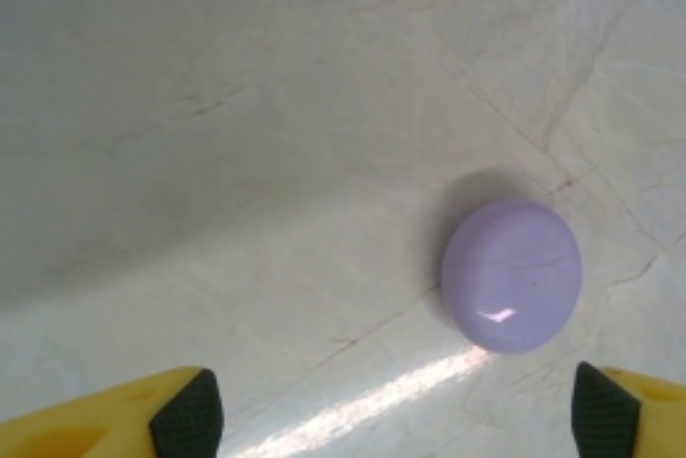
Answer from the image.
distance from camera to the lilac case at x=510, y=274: 15.9 centimeters.
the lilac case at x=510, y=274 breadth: 4.7 centimeters.
